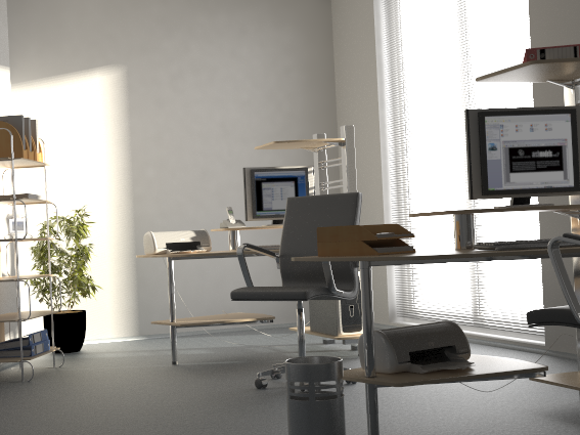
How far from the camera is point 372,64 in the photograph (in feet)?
25.4

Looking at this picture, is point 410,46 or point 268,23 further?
point 268,23

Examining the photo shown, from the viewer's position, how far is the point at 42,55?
739 cm

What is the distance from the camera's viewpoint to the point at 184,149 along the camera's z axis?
7831 millimetres

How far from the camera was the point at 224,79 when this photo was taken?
26.2 ft

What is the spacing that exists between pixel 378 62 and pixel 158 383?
3.67 meters

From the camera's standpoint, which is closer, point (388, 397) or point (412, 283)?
point (388, 397)

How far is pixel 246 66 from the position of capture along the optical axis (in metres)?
8.07

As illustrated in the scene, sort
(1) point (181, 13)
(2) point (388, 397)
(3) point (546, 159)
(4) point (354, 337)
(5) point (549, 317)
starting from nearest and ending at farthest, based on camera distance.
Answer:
1. (5) point (549, 317)
2. (3) point (546, 159)
3. (2) point (388, 397)
4. (4) point (354, 337)
5. (1) point (181, 13)

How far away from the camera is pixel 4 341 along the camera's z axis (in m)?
5.80

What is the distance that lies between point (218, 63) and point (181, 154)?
2.86 ft

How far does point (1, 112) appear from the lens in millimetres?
6309

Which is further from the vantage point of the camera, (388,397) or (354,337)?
(354,337)

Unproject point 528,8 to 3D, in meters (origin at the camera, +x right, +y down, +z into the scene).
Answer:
(1.53, -1.34, 5.98)

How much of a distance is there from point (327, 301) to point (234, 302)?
197cm

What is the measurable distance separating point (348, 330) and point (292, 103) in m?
2.85

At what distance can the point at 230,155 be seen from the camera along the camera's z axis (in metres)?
7.99

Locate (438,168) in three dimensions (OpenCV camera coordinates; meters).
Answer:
(1.16, -0.38, 7.20)

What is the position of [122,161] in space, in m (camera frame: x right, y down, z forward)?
(-1.42, -0.48, 7.62)

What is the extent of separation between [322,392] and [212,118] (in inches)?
192

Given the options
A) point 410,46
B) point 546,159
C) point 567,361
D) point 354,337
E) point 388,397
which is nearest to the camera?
point 546,159

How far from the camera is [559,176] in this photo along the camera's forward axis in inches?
152

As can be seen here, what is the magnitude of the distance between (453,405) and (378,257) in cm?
132
